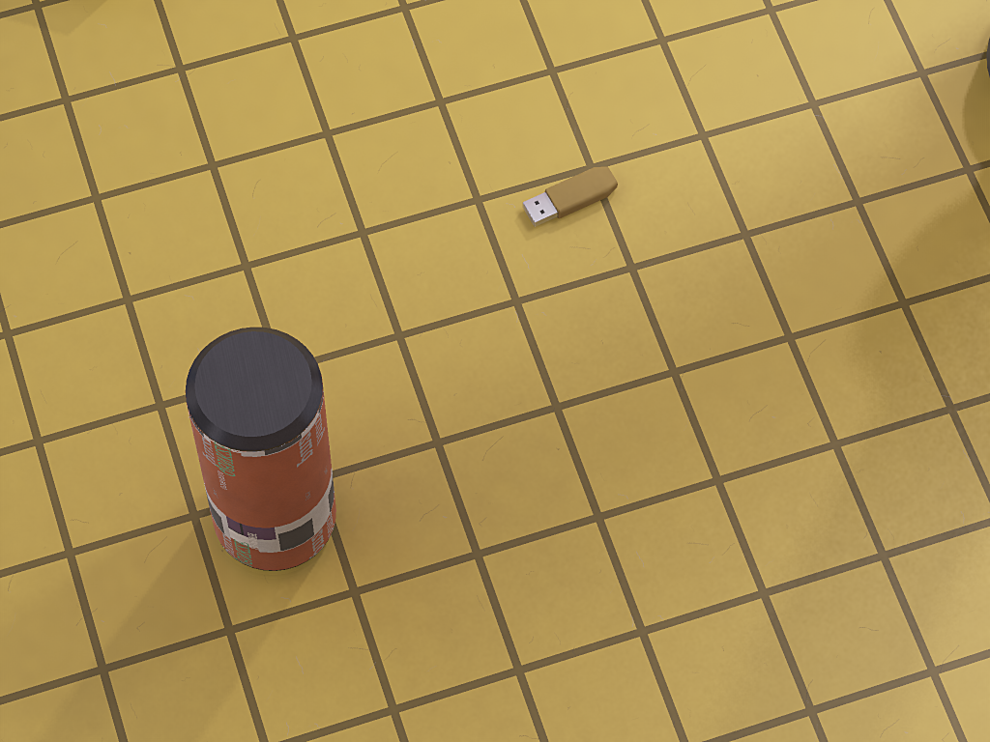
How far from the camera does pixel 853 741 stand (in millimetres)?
1076

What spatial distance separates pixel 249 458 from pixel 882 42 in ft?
1.341

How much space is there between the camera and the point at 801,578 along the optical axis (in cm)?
110.8

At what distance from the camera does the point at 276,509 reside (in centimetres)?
104.2

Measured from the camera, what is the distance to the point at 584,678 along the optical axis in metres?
1.087

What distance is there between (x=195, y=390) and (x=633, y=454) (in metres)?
0.225

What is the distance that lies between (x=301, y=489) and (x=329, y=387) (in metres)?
0.115

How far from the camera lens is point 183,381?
3.754 ft

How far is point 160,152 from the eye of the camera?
119.5 cm

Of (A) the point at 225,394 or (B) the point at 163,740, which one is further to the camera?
(B) the point at 163,740

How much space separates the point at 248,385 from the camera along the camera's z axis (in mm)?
996

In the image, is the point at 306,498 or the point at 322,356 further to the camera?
the point at 322,356

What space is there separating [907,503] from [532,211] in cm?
21.5

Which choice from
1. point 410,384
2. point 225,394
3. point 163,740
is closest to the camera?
point 225,394

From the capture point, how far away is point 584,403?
3.747ft

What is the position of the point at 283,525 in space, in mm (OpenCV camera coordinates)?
(-86, 63, 1058)

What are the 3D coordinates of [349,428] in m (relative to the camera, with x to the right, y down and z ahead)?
(-0.064, 0.025, 1.135)

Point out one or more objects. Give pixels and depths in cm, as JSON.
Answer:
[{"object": "plug", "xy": [570, 195], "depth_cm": 117.8}]
